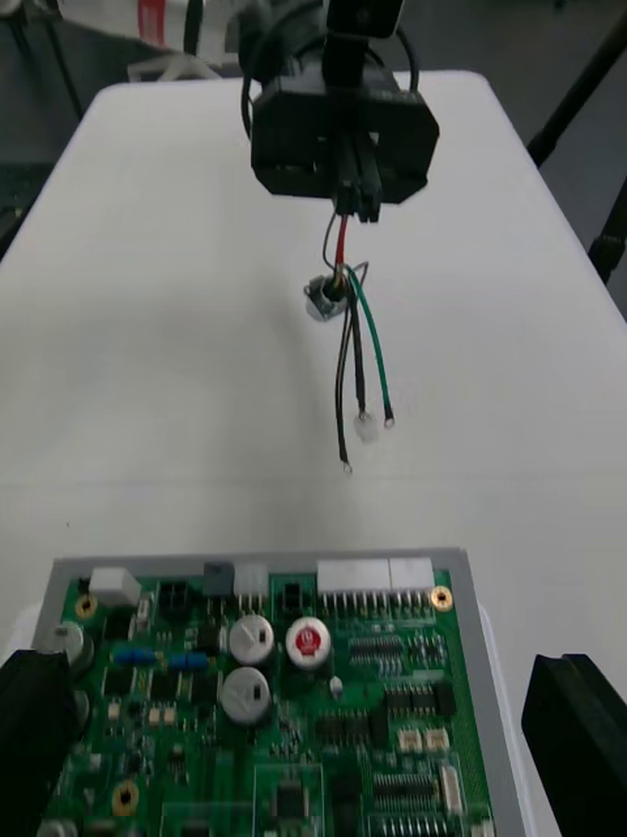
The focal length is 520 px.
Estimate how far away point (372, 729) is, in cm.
19.5
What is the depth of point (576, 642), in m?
0.342
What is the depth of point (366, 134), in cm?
31.4
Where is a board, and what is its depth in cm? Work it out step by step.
Pixel: (391, 725)
Opposite edges: (90, 703), (472, 703)
Apparent span = 472 − 90 = 382 px
Actual span ≈ 15.2 cm
Depth = focal length × actual span ÷ apparent span = 520 × 15.2 ÷ 382 = 20.7 cm
